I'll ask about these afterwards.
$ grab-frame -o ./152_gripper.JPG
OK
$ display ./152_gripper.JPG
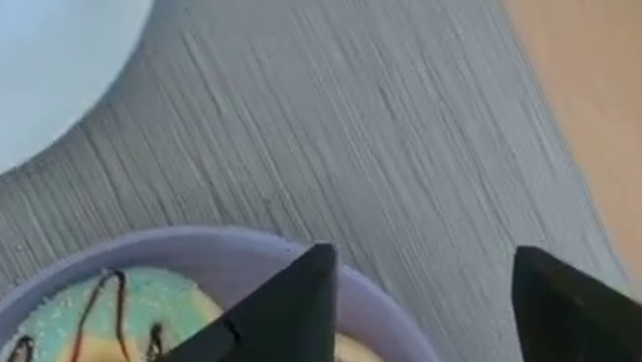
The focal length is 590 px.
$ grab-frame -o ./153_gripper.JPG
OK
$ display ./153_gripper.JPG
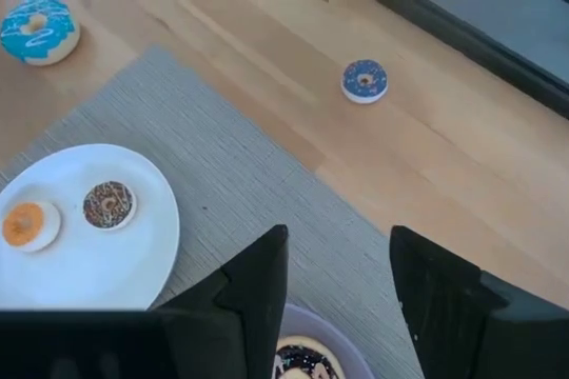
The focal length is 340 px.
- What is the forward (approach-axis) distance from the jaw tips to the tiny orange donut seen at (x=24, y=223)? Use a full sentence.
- Projected onto the approach axis, the distance from the fingertips to the tiny orange donut seen at (x=24, y=223) comes to 0.192 meters.
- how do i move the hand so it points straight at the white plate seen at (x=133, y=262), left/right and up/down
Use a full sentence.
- Centering the claw on the white plate seen at (x=133, y=262) means moving it 0.182 meters left and 0.121 meters down.
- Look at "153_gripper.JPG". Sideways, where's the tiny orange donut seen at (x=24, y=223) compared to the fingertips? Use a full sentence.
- The horizontal offset in the image from the tool tip to the tiny orange donut seen at (x=24, y=223) is 0.285 meters left.
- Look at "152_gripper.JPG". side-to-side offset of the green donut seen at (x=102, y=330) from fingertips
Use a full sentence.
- The lateral shift required before the jaws line up with the green donut seen at (x=102, y=330) is 0.097 meters left.
